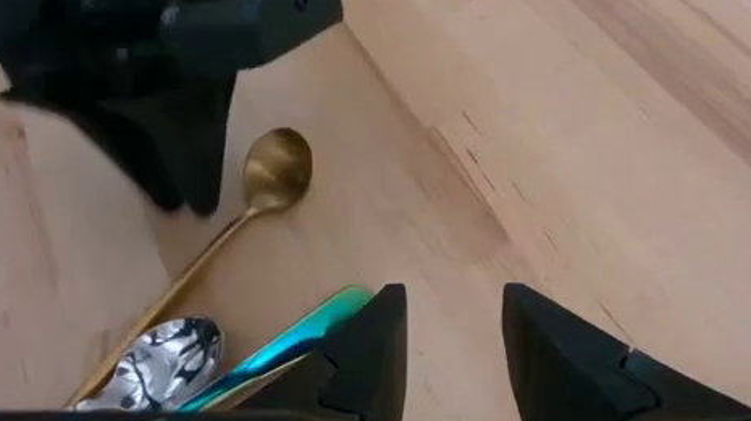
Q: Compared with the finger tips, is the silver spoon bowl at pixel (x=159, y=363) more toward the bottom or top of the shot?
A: Bottom
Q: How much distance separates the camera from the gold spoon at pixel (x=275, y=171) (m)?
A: 0.241 m
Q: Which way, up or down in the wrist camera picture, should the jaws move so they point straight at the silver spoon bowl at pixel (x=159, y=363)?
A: Down
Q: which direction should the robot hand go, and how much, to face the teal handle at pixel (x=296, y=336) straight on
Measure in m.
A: 0.057 m left; 0.062 m down
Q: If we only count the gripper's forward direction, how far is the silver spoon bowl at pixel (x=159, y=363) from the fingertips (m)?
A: 0.071 m
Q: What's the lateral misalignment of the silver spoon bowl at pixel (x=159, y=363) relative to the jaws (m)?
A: 0.108 m left
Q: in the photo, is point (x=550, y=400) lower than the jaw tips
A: Yes
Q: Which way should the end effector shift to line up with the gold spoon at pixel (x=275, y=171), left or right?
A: Left
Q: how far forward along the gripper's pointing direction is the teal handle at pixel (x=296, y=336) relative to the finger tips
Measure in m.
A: 0.080 m
